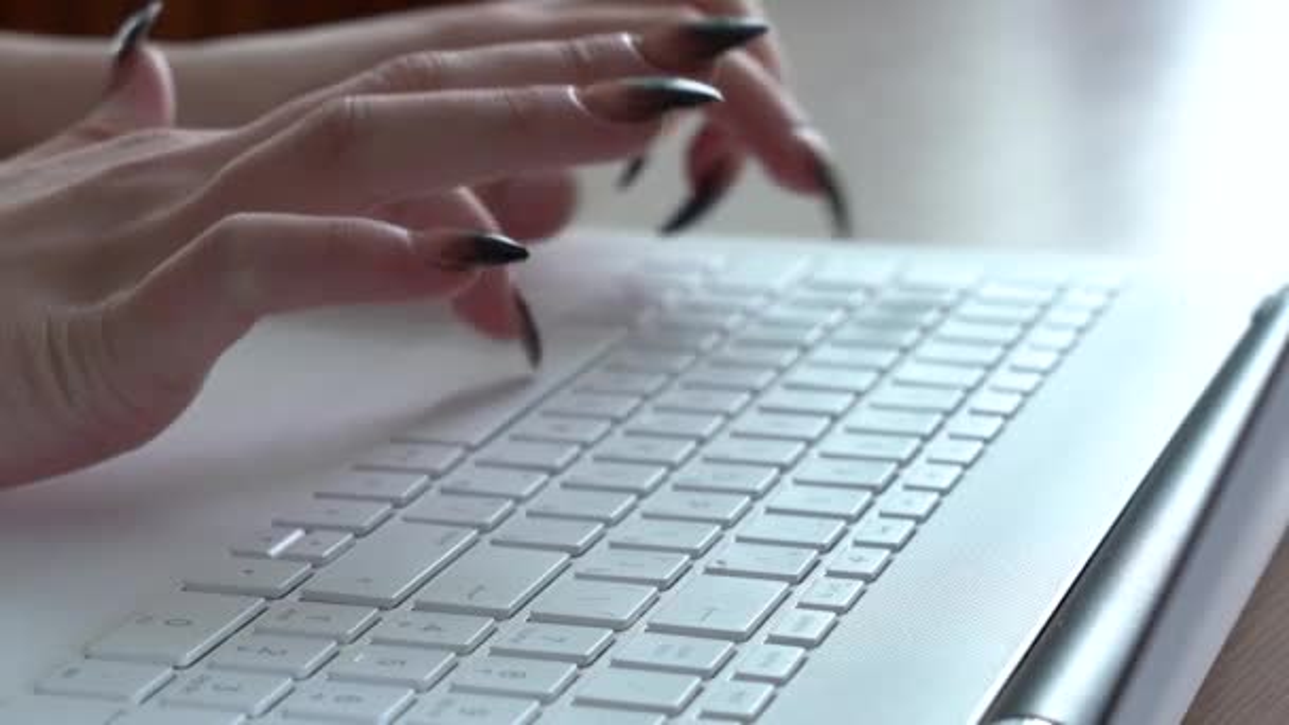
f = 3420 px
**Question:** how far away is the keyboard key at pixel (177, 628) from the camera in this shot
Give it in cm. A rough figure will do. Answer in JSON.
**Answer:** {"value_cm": 56}

